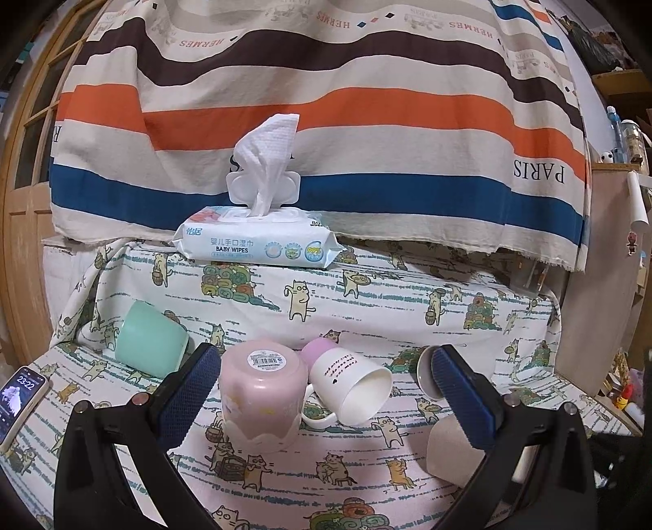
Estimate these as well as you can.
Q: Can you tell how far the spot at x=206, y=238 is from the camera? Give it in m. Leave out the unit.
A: 0.277
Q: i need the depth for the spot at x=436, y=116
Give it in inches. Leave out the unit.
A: 11.9
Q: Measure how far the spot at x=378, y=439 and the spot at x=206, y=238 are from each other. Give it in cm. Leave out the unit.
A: 30.7
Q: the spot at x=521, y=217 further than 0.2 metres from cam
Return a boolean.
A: True
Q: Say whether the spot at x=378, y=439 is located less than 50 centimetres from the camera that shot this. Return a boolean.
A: True
